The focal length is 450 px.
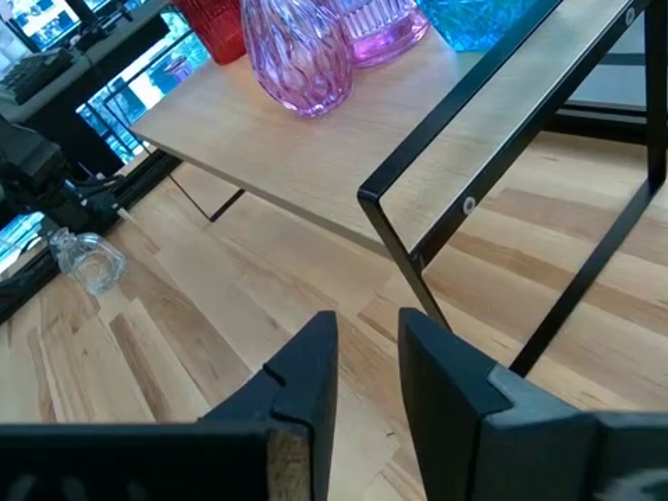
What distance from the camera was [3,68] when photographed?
2.57m

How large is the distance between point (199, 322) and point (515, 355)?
294 mm

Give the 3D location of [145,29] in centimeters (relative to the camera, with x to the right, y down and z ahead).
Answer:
(-42.9, -50.1, 100.9)

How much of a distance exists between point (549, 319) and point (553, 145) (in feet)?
0.56

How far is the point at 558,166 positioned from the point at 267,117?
0.23m

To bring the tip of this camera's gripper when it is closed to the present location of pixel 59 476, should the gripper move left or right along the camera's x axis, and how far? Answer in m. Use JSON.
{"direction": "left", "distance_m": 0.030}

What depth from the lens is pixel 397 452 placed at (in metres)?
0.28

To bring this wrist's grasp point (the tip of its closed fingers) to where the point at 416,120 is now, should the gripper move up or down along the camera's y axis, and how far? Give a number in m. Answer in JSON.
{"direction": "up", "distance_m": 0.085}

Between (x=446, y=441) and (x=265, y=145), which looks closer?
(x=446, y=441)

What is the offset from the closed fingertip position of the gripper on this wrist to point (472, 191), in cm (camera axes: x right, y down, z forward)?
(4.8, -4.3, 7.4)

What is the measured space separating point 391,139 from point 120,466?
0.21 metres

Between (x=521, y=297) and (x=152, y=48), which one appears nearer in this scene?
(x=521, y=297)

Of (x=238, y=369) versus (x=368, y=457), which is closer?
(x=368, y=457)

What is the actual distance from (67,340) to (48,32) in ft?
9.68

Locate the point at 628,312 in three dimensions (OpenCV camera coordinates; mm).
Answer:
(173, 37, 268)

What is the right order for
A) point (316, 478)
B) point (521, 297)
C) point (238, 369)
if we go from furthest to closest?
point (238, 369) → point (521, 297) → point (316, 478)

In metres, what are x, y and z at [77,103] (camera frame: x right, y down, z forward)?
(-0.557, -0.319, 0.960)

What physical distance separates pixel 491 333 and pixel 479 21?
0.610 feet

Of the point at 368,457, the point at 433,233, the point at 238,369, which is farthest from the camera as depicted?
the point at 238,369

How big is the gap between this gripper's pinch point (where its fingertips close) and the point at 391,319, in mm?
238

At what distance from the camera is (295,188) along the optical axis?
242 millimetres

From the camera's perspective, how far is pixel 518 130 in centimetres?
19.1

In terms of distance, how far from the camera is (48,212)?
24.46 inches

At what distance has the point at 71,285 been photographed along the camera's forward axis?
0.62m

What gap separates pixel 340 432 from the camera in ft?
0.99

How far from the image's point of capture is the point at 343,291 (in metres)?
0.38

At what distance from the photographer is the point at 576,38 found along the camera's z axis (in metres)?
0.21
